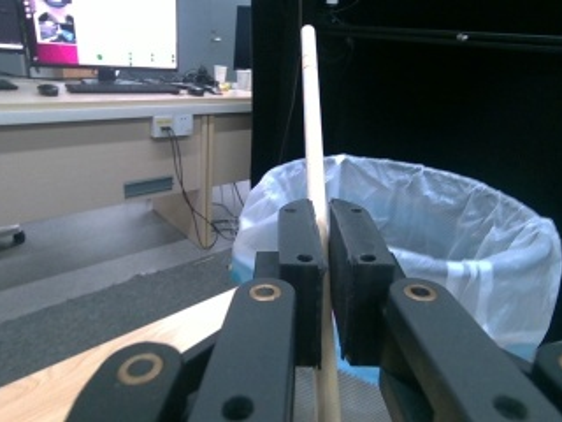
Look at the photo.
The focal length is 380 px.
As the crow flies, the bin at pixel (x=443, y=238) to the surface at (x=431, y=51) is one hundred centimetres.
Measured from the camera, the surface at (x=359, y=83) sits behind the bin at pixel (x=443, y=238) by one hundred four centimetres.
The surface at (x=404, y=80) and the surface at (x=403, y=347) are one hundred thirty-seven centimetres apart.
